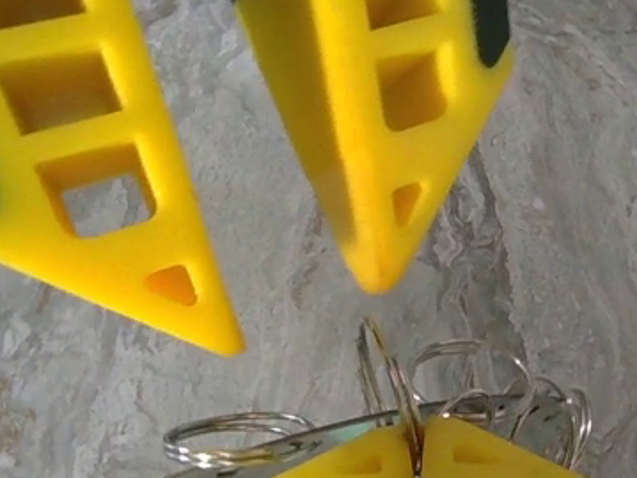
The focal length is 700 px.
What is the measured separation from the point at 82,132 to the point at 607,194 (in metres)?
0.51

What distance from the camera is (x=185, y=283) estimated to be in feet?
0.29

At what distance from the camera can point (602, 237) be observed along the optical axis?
1.637 feet

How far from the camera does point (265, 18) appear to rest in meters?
0.11

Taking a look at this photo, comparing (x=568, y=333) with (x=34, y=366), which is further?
(x=568, y=333)

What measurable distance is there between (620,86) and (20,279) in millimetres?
509

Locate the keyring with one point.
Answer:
(391, 374)

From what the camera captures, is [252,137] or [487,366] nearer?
[487,366]

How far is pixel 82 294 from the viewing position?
3.26 inches

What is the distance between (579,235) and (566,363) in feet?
0.35

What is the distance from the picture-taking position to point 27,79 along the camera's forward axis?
0.08 metres

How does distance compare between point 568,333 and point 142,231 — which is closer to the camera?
point 142,231

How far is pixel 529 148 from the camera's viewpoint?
533 mm

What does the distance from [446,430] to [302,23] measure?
57 millimetres

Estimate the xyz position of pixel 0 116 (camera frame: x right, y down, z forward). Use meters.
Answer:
(-0.032, -0.013, 0.075)

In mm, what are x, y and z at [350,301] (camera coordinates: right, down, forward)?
(20, 38, 428)

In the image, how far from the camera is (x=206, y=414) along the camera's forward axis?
0.38 m

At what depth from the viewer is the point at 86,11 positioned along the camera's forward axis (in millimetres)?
75
